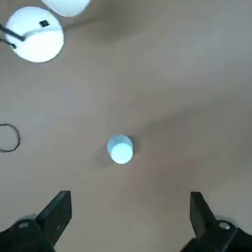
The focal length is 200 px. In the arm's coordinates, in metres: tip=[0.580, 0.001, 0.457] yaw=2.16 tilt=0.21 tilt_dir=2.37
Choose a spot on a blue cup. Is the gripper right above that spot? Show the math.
Blue cup: at (120, 149)
Spot straight below the gripper: (111, 133)
Gap right in the image ≈ 0.020 m
Gap up in the image ≈ -0.034 m
Image right, in the arm's axes = (cos(yaw), sin(yaw)) = (cos(2.16), sin(2.16)) = (-0.556, 0.831)
Image up, in the arm's axes = (-sin(yaw), cos(yaw)) = (-0.831, -0.556)
Move = gap right * image right + gap up * image up = 0.020 * (-0.556, 0.831) + (-0.034) * (-0.831, -0.556) = (0.017, 0.036) m
Goal = tip + move = (0.580, 0.001) + (0.017, 0.036) = (0.597, 0.037) m
Length of the move = sqrt(0.017^2 + 0.036^2) = 0.040 m
Lined up (within 0.02 m)? 0.040 >= 0.02, so no
